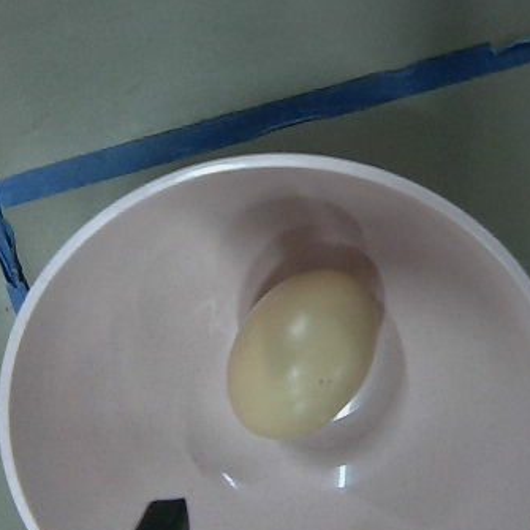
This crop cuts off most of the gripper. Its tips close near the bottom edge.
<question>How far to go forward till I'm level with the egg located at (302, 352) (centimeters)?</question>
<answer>5.8 centimeters</answer>
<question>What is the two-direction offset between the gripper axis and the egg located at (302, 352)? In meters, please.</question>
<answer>Left 0.027 meters, up 0.022 meters</answer>
